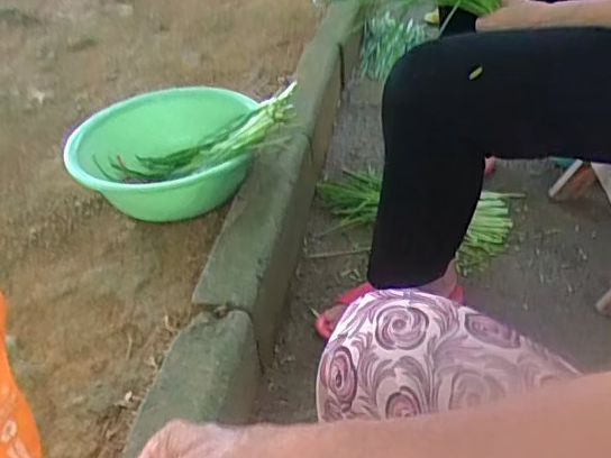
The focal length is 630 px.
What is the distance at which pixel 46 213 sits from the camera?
1.189m

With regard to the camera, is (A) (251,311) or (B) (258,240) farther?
(B) (258,240)

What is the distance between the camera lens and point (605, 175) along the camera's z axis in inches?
45.55

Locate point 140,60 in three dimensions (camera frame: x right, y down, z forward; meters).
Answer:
(-0.485, -0.498, 1.857)

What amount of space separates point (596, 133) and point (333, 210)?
2.133 feet

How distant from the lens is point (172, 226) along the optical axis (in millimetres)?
1118

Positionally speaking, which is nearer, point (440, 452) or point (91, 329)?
point (440, 452)

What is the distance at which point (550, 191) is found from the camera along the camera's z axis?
1.372 m

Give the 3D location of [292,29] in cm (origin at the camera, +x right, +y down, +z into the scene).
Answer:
(-4.5, -69.6, 220.0)

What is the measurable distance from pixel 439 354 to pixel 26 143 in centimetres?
132.4

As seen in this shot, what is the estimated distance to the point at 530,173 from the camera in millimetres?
1435

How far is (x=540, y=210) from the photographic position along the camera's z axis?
130.6 centimetres

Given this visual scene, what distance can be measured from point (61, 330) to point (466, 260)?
728 millimetres

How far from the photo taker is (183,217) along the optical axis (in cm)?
113.1

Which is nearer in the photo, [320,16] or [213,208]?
[213,208]

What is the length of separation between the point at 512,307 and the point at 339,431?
0.847 m

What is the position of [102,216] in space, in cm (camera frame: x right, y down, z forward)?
(-37.7, -2.4, 117.3)

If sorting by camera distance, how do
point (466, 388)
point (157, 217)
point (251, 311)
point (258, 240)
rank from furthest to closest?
1. point (157, 217)
2. point (258, 240)
3. point (251, 311)
4. point (466, 388)

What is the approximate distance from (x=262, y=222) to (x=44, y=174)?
53.6 centimetres

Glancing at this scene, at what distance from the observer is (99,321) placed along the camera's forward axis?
3.079 ft

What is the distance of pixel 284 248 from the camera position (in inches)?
42.81

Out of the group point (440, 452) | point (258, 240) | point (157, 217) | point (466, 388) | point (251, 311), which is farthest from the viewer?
point (157, 217)

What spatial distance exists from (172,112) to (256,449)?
111.6 cm
